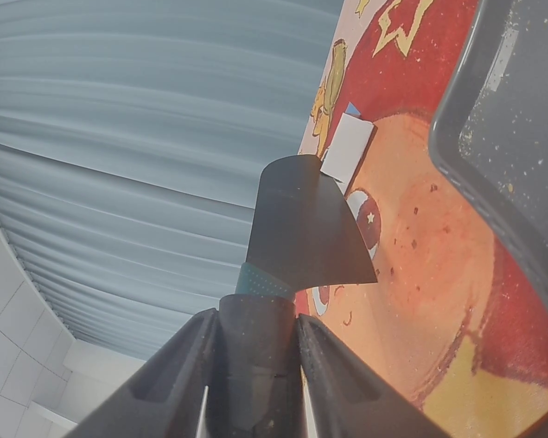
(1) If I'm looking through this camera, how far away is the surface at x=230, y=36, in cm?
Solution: 66.8 cm.
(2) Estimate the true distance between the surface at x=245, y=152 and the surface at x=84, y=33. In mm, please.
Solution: 834 mm.
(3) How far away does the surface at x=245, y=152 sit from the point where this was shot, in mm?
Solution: 953 mm.
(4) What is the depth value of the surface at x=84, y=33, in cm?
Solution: 59.4 cm.
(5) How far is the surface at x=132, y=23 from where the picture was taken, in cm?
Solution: 60.3 cm.
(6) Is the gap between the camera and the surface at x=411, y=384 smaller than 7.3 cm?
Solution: No.
